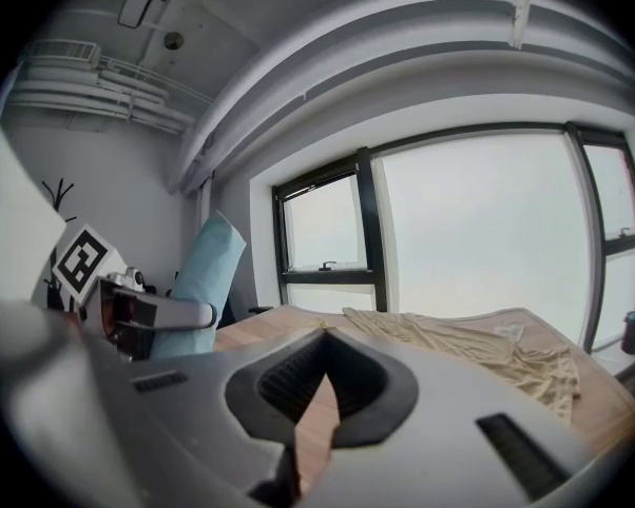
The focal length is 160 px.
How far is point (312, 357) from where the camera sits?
0.086 m

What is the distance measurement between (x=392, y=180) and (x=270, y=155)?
95.8 centimetres

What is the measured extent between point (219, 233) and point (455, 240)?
1126mm

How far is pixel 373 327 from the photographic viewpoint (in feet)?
1.954

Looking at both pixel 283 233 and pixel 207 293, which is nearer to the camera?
pixel 207 293

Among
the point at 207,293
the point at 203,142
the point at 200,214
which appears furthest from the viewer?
the point at 200,214

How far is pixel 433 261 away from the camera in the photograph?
2.821 feet

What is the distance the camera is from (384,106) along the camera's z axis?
632 millimetres

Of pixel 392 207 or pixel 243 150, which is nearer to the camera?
pixel 392 207

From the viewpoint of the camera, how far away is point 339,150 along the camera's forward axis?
100.0 cm

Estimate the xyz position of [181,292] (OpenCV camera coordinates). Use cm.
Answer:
(-13.9, 4.1, 13.5)

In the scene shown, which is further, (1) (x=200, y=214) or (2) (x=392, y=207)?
(1) (x=200, y=214)

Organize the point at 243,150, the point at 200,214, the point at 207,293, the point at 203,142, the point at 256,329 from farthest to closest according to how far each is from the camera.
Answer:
the point at 200,214 → the point at 243,150 → the point at 203,142 → the point at 256,329 → the point at 207,293

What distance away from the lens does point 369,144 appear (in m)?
0.943

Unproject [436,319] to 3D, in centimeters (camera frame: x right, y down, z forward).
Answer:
(49.2, 28.1, 54.6)

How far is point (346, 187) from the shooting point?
115.6 centimetres

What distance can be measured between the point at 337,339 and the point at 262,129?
4.694 ft

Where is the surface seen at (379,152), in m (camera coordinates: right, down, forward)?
(0.431, -0.715, 0.954)

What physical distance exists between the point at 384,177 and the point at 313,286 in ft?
3.341

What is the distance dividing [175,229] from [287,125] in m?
1.773

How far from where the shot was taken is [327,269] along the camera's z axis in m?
1.277

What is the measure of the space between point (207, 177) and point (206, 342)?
200.5 centimetres

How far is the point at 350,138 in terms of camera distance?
86.7cm
